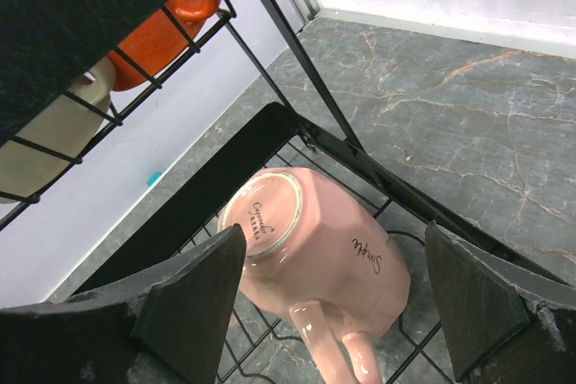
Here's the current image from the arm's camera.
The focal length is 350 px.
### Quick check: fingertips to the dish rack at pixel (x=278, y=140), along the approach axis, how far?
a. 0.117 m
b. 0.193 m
b

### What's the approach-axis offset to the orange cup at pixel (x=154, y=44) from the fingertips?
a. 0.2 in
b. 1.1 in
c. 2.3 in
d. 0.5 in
c

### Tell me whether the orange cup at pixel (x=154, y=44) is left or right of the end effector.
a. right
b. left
b

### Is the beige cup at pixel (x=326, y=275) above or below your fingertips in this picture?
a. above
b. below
b

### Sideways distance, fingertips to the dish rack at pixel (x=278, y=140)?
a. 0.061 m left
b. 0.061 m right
a

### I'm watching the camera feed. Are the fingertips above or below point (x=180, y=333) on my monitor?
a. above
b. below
a

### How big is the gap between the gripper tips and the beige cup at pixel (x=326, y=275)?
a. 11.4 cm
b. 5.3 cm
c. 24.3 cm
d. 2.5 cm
d

